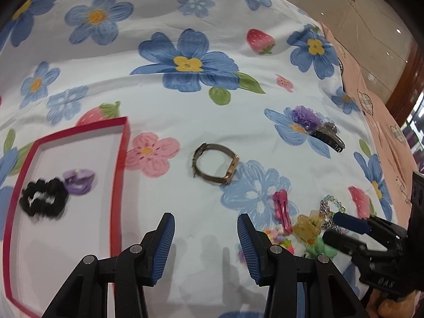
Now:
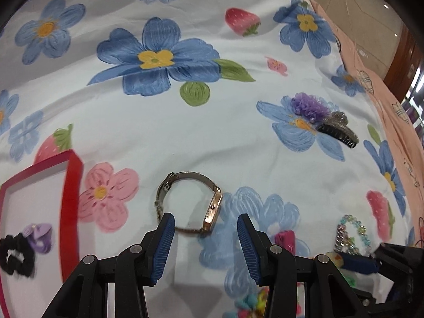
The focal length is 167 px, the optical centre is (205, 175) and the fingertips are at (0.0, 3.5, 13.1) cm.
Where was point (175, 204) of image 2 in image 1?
[205, 163]
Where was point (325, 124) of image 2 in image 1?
[317, 130]
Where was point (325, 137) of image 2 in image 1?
[316, 139]
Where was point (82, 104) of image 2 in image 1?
[127, 88]
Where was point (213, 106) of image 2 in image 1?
[233, 107]
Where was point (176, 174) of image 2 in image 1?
[207, 145]
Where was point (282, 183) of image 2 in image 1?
[279, 163]
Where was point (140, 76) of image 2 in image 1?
[178, 75]
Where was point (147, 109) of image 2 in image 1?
[183, 101]
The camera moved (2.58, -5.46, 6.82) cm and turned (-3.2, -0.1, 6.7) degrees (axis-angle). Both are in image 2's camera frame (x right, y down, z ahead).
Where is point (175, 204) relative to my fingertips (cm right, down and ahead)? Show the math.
Same point in image 1: (205, 163)
Lens distortion: small
Corrected for the turn = (205, 163) rotated by (3.2, 0.1, -6.7) degrees = (203, 154)
Parallax in y = 154 - 204 = -50 px
Pixels from centre = 154 - 175 = -21 px
Depth = (focal length * move down - pixels from centre * move ahead) / parallax = (167 * (-5.46) - (-21) * 6.82) / (-50) = (-911.82 - (-143.22)) / (-50) = -768.6 / (-50) = 15.4 cm
Right of the camera = (x - centre x) * depth / focal length = (175 - 205) * 15.4 / 167 = -2.8 cm
Down from the camera = (y - centre y) * depth / focal length = (204 - 175) * 15.4 / 167 = 2.7 cm
From the fingertips = (right, down, depth) - fingertips = (-2.8, 2.7, 15.4) - (0.0, 3.5, 13.1) = (-2.8, -0.8, 2.3) cm
Between the fingers? no
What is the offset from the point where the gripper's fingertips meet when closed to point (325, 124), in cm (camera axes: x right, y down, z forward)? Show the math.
Same point in image 1: (317, 130)
Lens distortion: too large to triangulate
Depth: about 23.0 cm
Right of the camera: about 21.3 cm
Down from the camera: about -9.1 cm
From the fingertips = (right, down, depth) - fingertips = (21.3, -9.1, 23.0) - (0.0, 3.5, 13.1) = (21.3, -12.6, 9.9) cm
Between the fingers? no
